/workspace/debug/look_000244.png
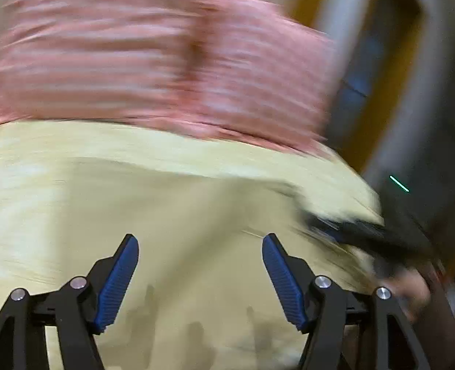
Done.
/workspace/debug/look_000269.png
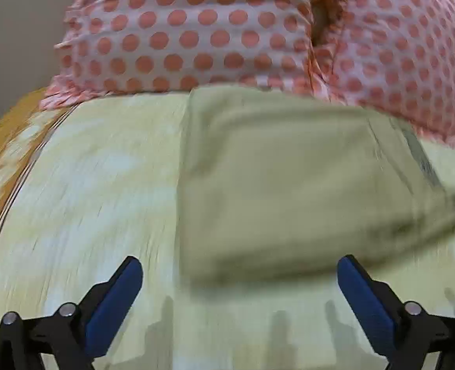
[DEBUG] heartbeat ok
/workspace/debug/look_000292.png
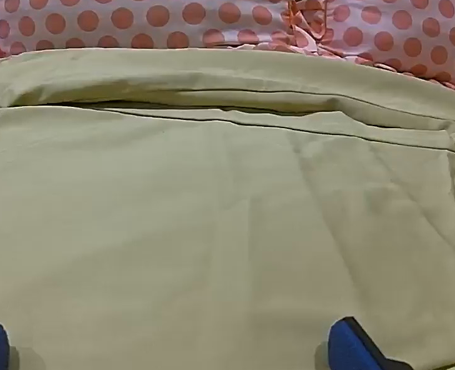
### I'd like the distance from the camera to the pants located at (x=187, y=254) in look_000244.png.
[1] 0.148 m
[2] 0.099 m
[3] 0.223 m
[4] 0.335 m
[3]

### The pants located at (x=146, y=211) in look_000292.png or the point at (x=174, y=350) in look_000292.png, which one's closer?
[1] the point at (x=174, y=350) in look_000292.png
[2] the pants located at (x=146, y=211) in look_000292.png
[1]

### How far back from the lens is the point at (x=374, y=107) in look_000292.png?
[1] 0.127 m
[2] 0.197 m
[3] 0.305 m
[3]

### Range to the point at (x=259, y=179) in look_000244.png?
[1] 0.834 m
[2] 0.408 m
[2]

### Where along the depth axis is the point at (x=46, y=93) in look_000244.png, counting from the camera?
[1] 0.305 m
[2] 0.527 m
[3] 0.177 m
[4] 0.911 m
[1]

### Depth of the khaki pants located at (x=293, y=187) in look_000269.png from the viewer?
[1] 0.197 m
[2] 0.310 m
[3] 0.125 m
[1]

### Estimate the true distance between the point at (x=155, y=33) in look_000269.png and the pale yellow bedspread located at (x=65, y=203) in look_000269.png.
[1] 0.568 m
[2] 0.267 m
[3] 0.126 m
[2]

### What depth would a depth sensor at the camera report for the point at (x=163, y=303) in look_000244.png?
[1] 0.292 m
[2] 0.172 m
[2]

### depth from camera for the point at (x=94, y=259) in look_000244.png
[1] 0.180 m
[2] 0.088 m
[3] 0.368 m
[1]

